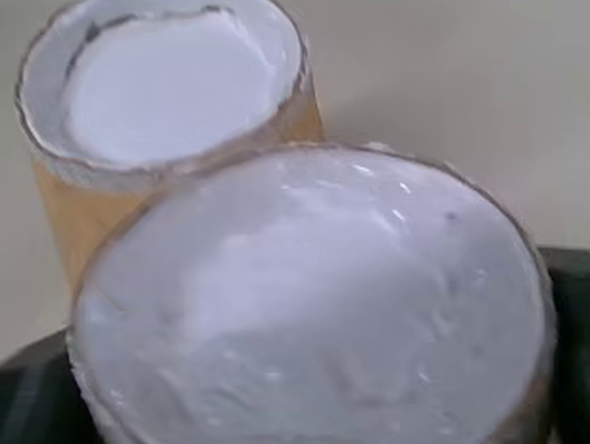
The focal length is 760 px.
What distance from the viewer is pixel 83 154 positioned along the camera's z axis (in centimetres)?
12.3

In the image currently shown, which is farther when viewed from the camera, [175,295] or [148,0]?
[148,0]

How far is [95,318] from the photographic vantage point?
8.2 cm

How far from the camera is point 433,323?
7.9cm

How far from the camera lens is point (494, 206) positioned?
9.0 cm

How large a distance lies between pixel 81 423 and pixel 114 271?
0.058 ft

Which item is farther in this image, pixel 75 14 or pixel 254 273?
pixel 75 14

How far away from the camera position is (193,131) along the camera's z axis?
12.5 centimetres

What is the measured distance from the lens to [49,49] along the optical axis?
0.454ft

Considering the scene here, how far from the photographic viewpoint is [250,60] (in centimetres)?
13.7

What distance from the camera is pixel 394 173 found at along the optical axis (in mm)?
95

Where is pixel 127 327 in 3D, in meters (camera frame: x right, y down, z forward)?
(-0.018, 0.012, 0.081)

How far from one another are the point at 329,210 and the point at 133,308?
0.087 feet

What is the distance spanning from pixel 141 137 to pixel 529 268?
0.068 meters

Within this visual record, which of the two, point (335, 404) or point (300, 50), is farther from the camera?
point (300, 50)

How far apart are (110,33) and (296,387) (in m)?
0.091

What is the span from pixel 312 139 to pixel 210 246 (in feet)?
0.182

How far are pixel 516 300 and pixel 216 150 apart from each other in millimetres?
59

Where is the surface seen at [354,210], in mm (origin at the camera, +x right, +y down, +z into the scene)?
(7, -1, 92)

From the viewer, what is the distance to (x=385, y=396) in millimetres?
74

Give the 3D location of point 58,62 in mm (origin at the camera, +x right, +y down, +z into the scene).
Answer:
(-43, -29, 137)
